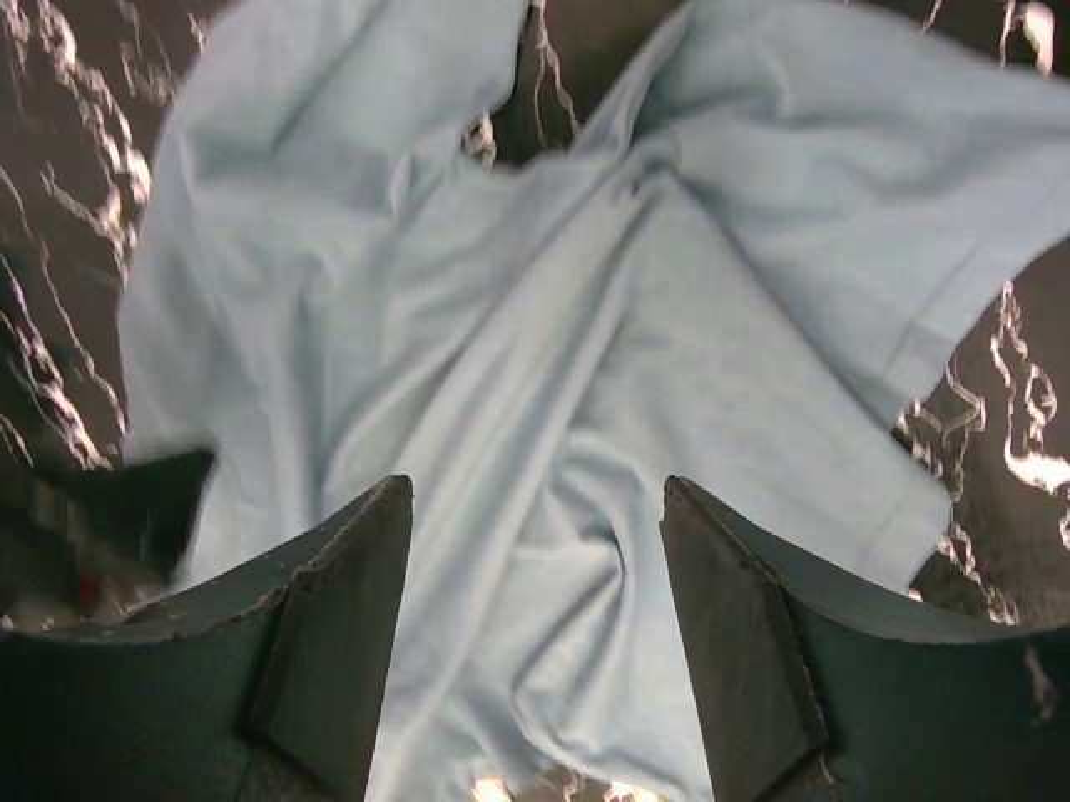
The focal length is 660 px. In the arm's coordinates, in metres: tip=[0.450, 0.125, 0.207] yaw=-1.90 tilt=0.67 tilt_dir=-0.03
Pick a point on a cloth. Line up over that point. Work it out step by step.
Cloth: at (711, 293)
Spot straight below the gripper: (626, 357)
Gap right in the picture ≈ 0.041 m
Gap up in the picture ≈ 0.033 m
Picture right, in the arm's axes = (cos(yaw), sin(yaw)) = (cos(-1.90), sin(-1.90)) = (-0.323, -0.946)
Picture up, in the arm's axes = (-sin(yaw), cos(yaw)) = (0.946, -0.323)
Move = gap right × picture right + gap up × picture up = 0.041 × (-0.323, -0.946) + 0.033 × (0.946, -0.323) = (0.018, -0.049) m
Target = tip + move = (0.450, 0.125) + (0.018, -0.049) = (0.468, 0.076) m
Length of the move = √(0.018² + (-0.049)²) = 0.052 m
Lined up already (within 0.02 m)? 0.052 ≥ 0.02, so no
